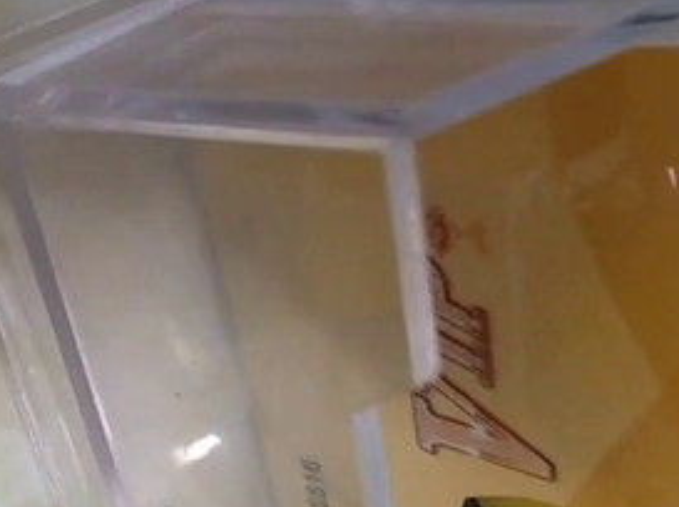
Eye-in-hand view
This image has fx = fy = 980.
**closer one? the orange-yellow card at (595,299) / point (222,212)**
From the camera's viewpoint, the closer of the orange-yellow card at (595,299) and point (222,212) is the orange-yellow card at (595,299).

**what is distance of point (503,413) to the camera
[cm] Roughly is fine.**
The camera's distance to point (503,413) comes out to 11cm.

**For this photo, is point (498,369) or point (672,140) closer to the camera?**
In this photo, of point (498,369) and point (672,140), the one closer to the camera is point (672,140).

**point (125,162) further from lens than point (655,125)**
yes

